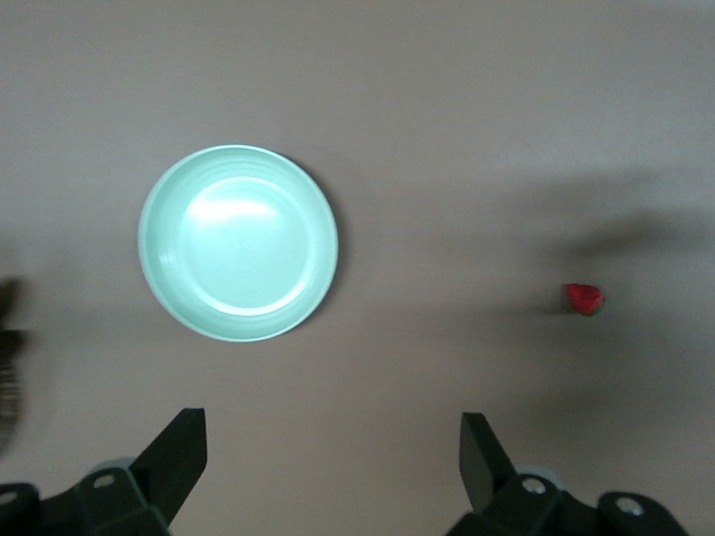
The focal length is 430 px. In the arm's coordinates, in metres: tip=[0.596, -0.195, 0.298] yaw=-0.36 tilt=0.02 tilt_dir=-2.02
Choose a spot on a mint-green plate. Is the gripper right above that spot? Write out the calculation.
Mint-green plate: pixel (239, 233)
Where the gripper would land: (352, 299)
Offset right in the picture ≈ -0.116 m
Offset up in the picture ≈ 0.073 m
Picture right, in the arm's axes = (cos(yaw), sin(yaw)) = (cos(-0.36), sin(-0.36)) = (0.936, -0.352)
Picture up, in the arm's axes = (-sin(yaw), cos(yaw)) = (0.352, 0.936)
Move = offset right × picture right + offset up × picture up = -0.116 × (0.936, -0.352) + 0.073 × (0.352, 0.936) = (-0.083, 0.109) m
New position = tip + move = (0.596, -0.195) + (-0.083, 0.109) = (0.513, -0.086) m
Distance to move = √((-0.083)² + 0.109²) = 0.137 m
Lined up (within 0.02 m)? 0.137 ≥ 0.02, so no
